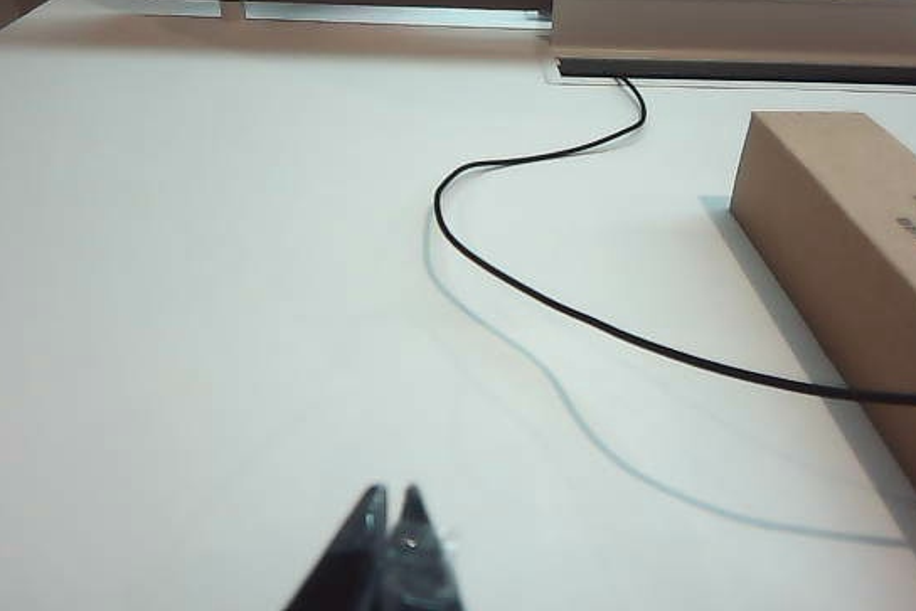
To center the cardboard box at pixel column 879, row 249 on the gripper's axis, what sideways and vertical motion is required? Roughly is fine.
Right by 176 mm and down by 89 mm.
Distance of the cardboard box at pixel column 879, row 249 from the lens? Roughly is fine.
316 mm.
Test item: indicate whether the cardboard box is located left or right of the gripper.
Right.
